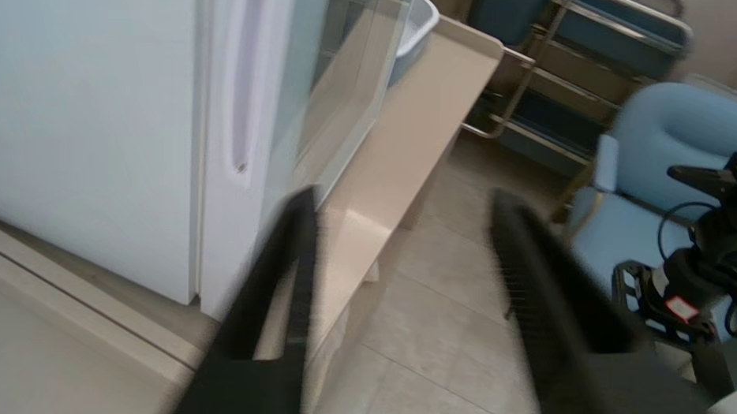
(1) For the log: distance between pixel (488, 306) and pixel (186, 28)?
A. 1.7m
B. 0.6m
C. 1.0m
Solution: A
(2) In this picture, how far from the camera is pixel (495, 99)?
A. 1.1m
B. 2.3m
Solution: B
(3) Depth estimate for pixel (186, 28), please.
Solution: 0.3m
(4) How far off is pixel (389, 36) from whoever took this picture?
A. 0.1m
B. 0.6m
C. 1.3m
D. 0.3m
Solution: B
